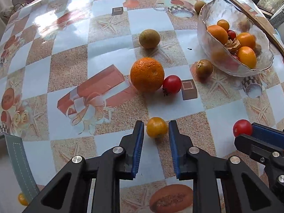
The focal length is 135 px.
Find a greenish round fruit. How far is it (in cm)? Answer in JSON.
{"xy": [149, 39], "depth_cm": 16.1}
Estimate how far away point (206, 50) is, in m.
0.158
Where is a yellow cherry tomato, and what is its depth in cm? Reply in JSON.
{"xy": [157, 127], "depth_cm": 12.6}
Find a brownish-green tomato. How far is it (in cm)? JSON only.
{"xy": [204, 68], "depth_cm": 15.6}
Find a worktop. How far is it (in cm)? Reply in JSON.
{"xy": [71, 54], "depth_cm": 16.5}
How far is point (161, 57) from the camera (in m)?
0.175
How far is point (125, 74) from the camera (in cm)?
16.2
